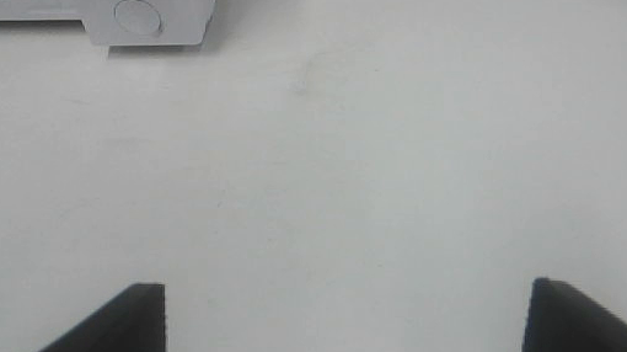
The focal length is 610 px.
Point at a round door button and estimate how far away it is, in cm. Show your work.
Pixel: (137, 16)
Edges: (115, 11), (161, 22)
Span in the image = √((161 − 115)² + (22 − 11)²) = 47 px
True span ≈ 3.6 cm
Distance from the camera = focal length × true span ÷ span in the image = 610 × 3.6 ÷ 47 = 46.7 cm
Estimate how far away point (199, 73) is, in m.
0.518
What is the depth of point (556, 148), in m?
0.454
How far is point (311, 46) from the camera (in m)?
0.538
